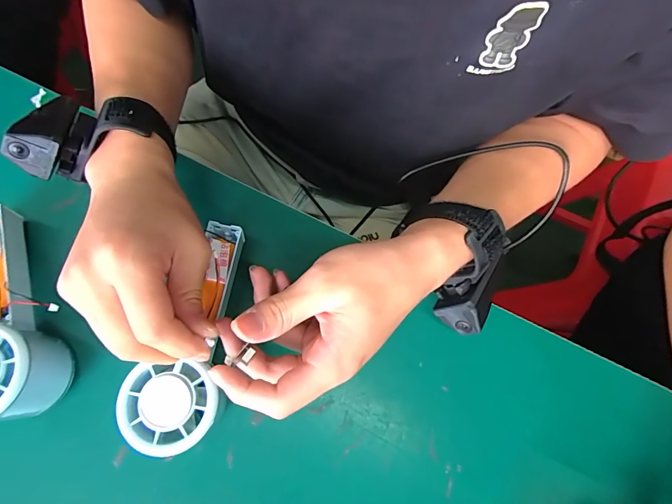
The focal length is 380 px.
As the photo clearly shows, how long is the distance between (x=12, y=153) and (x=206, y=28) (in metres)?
0.152

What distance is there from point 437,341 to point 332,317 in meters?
0.124

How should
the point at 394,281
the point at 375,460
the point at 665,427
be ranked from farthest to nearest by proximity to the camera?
the point at 665,427
the point at 375,460
the point at 394,281

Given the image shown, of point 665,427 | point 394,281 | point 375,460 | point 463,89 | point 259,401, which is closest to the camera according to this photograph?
point 259,401

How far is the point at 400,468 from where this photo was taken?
27.7 cm

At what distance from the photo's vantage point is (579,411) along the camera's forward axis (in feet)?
1.011

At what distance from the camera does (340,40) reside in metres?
0.235

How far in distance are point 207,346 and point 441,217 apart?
165 millimetres

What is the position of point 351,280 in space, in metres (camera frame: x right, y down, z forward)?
(0.008, 0.016, 0.211)

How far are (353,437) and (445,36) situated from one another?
0.265 m

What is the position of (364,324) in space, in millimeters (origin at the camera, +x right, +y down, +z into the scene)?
(14, 39, 206)

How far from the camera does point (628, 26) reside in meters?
0.200

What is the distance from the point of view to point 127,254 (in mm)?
172

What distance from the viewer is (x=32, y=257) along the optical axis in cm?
26.4

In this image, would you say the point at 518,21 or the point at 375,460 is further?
the point at 375,460

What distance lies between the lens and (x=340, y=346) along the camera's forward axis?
0.204 metres

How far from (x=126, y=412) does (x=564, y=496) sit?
0.308m

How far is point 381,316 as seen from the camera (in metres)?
0.213

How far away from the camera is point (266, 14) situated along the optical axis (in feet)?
0.767

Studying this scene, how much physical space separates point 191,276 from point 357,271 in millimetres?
96

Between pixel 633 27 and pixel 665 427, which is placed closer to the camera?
pixel 633 27

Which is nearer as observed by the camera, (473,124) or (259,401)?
(259,401)

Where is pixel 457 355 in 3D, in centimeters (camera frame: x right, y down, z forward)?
(9.3, 8.0, 30.3)
